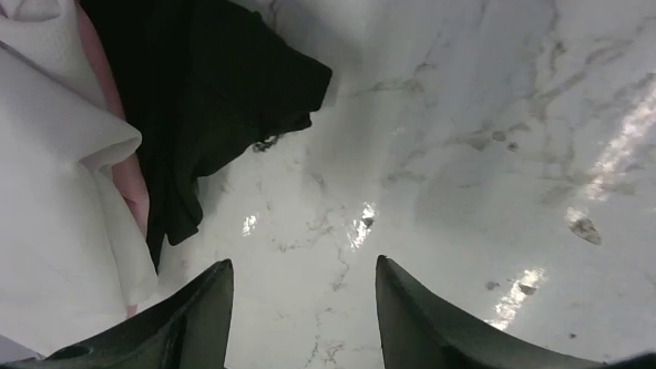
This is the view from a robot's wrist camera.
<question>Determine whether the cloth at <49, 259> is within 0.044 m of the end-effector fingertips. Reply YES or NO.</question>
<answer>NO</answer>
